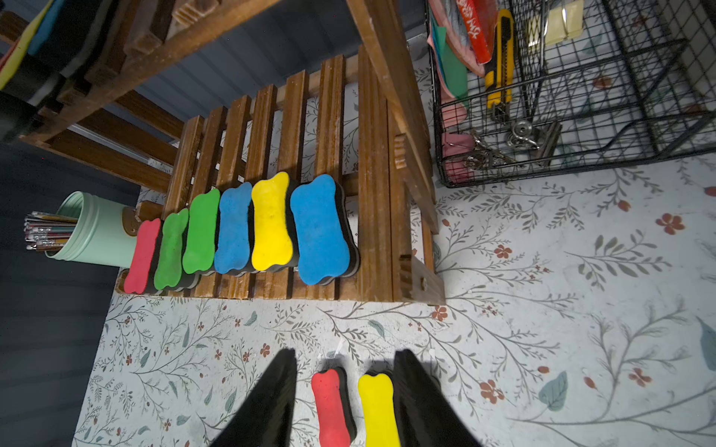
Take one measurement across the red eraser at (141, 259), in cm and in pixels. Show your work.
Physical size ≈ 7.3 cm
Opposite edges: (139, 293), (145, 221)
Apparent size = √((145 − 139)² + (293 − 221)²) = 72 px
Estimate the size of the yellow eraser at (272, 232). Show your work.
Physical size ≈ 6.8 cm
Opposite edges: (269, 179), (275, 265)
Apparent size = √((275 − 269)² + (265 − 179)²) = 86 px
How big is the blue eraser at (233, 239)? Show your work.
Physical size ≈ 7.2 cm
Opposite edges: (233, 188), (234, 274)
Apparent size = √((234 − 233)² + (274 − 188)²) = 86 px
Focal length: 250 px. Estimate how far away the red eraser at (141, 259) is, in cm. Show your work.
Depth = focal length × physical size ÷ apparent size = 250 × 7.3 ÷ 72 = 25.3 cm
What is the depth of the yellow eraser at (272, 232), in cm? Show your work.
Depth = focal length × physical size ÷ apparent size = 250 × 6.8 ÷ 86 = 19.8 cm
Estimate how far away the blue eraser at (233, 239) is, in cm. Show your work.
Depth = focal length × physical size ÷ apparent size = 250 × 7.2 ÷ 86 = 20.9 cm
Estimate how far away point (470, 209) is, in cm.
29.8
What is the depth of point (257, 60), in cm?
47.0
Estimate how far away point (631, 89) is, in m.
0.26
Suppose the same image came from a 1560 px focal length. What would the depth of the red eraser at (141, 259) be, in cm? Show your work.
Depth = focal length × physical size ÷ apparent size = 1560 × 7.3 ÷ 72 = 158.2 cm
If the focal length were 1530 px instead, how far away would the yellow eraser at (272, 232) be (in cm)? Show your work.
Depth = focal length × physical size ÷ apparent size = 1530 × 6.8 ÷ 86 = 121.0 cm
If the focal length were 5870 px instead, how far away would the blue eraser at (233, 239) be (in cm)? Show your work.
Depth = focal length × physical size ÷ apparent size = 5870 × 7.2 ÷ 86 = 491.4 cm
